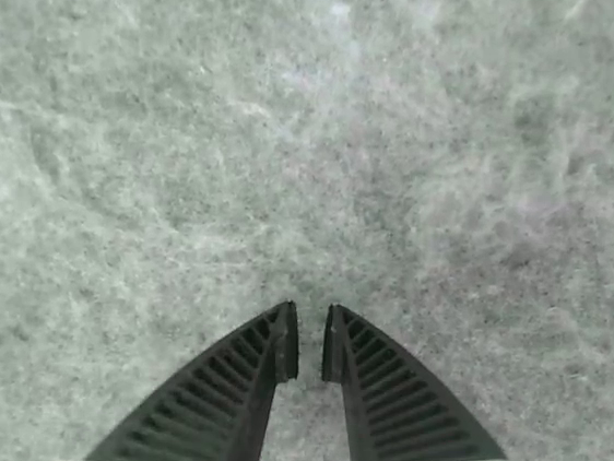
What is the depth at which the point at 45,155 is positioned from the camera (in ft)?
0.401

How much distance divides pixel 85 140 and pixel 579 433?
0.501ft

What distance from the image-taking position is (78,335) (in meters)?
0.125

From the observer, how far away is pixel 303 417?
5.12 inches

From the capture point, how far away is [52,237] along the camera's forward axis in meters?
0.123

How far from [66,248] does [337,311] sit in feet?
0.224

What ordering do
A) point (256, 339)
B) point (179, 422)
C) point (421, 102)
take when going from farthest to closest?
point (421, 102) > point (256, 339) > point (179, 422)

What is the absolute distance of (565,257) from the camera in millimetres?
134

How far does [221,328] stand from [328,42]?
7.8cm

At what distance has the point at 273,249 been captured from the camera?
128 millimetres

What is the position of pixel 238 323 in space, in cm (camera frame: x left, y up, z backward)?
(1.8, -2.4, -12.8)

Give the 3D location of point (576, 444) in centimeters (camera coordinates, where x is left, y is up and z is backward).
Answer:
(-7.5, -6.0, -13.7)

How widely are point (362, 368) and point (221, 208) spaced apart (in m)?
0.054

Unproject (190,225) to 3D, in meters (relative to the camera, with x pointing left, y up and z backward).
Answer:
(0.029, 0.001, -0.126)

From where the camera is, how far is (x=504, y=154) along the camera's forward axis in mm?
131

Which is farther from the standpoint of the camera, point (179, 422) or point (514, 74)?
point (514, 74)

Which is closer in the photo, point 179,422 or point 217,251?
point 179,422

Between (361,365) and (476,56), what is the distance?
0.280 feet

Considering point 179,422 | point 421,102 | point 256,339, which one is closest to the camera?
point 179,422

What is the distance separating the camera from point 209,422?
8.6cm

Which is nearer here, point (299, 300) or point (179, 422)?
point (179, 422)

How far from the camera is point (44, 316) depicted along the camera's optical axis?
12.4 centimetres

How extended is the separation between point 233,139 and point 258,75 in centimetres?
1.7
